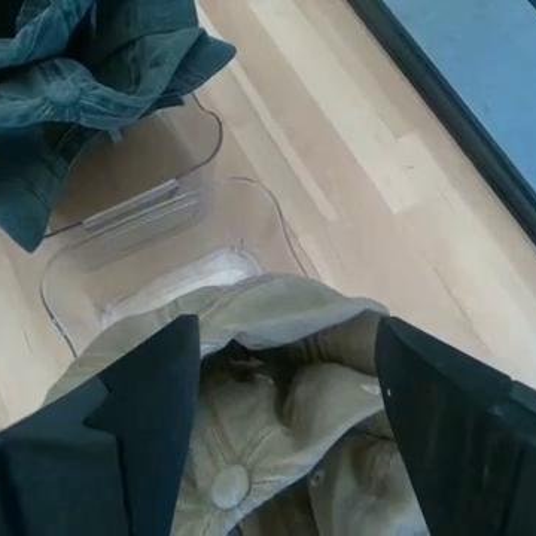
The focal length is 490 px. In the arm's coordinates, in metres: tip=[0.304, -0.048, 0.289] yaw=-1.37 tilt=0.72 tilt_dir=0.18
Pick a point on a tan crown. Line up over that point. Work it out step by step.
Tan crown: at (277, 378)
Where the gripper would land: (269, 401)
Gap right in the picture ~ 0.004 m
Gap up in the picture ~ 0.011 m
Picture right, in the arm's axes = (cos(yaw), sin(yaw)) = (cos(-1.37), sin(-1.37)) = (0.199, -0.980)
Picture up, in the arm's axes = (-sin(yaw), cos(yaw)) = (0.980, 0.199)
Move = gap right * picture right + gap up * picture up = 0.004 * (0.199, -0.980) + 0.011 * (0.980, 0.199) = (0.012, -0.002) m
Goal = tip + move = (0.304, -0.048) + (0.012, -0.002) = (0.316, -0.050) m
Distance to move = sqrt(0.012**2 + (-0.002)**2) = 0.012 m
Already lined up (within 0.02 m)? 0.012 < 0.02, so yes
